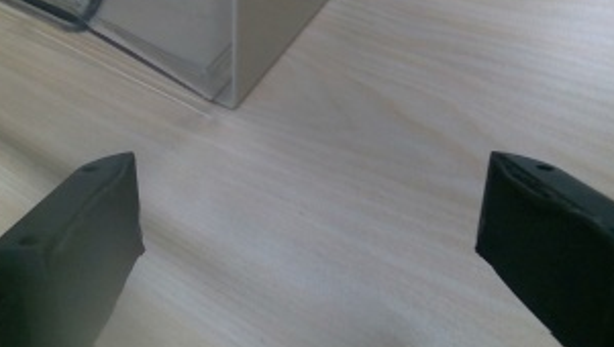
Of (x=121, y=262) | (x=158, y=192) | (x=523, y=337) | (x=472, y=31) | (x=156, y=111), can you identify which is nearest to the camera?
(x=121, y=262)

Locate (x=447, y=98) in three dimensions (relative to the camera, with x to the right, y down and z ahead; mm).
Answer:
(62, -33, 200)

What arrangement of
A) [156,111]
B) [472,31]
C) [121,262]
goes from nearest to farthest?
[121,262], [156,111], [472,31]

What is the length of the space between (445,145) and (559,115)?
5.3 cm

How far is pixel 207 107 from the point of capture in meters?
0.196

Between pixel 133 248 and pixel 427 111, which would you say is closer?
pixel 133 248

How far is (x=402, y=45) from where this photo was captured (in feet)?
0.713

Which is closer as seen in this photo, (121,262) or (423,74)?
(121,262)

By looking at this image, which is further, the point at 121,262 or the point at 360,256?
the point at 360,256

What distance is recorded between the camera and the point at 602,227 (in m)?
0.073

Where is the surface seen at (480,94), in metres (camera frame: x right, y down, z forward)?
(0.077, -0.035, 0.202)

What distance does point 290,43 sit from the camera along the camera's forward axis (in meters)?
0.215

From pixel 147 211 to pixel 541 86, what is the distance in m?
0.179

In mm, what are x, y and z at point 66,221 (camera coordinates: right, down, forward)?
(-38, 8, 67)

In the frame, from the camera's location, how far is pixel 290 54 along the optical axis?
213 millimetres

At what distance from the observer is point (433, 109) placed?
198 millimetres

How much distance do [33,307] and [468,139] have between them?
0.169 meters

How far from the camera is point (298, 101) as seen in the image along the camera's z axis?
198mm

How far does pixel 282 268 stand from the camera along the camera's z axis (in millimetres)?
159

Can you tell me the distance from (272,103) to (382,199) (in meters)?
0.065

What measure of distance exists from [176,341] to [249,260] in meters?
0.036

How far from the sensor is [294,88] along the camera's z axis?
20.2 centimetres

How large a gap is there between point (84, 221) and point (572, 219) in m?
0.081
